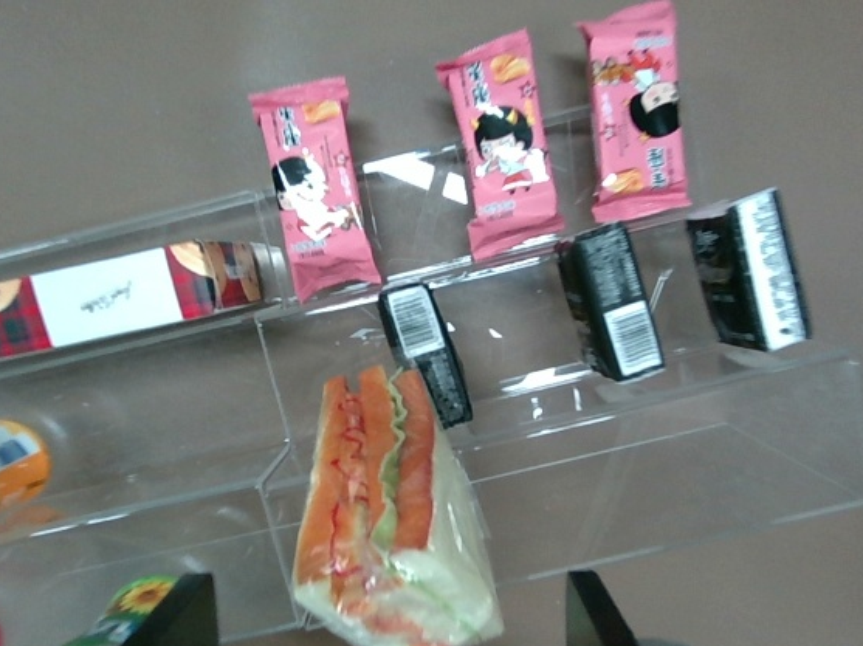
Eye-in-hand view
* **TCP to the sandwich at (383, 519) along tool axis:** 3.9cm
